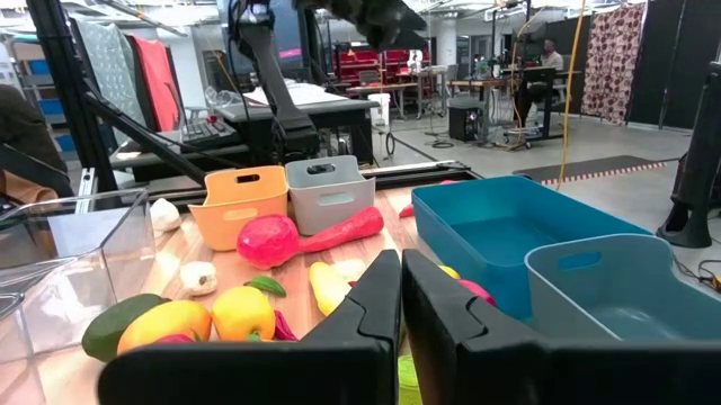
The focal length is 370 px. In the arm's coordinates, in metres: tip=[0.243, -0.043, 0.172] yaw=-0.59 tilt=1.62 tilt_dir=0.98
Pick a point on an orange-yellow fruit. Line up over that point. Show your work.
Orange-yellow fruit: pixel (178, 316)
Going straight down, the gripper lands: below the image
Error right in the image: about -0.171 m
Error up in the image: about 0.156 m
Image right, in the arm's axes = (cos(yaw), sin(yaw)) = (cos(-0.59), sin(-0.59)) = (0.831, -0.556)
Image up, in the arm's axes = (-sin(yaw), cos(yaw)) = (0.556, 0.831)
Move = error right * image right + error up * image up = -0.171 * (0.831, -0.556) + 0.156 * (0.556, 0.831) = (-0.055, 0.225) m
New position = tip + move = (0.243, -0.043) + (-0.055, 0.225) = (0.188, 0.182) m
Distance to move = sqrt((-0.055)^2 + 0.225^2) = 0.232 m
Lined up before moving (within 0.02 m)? 0.232 >= 0.02, so no
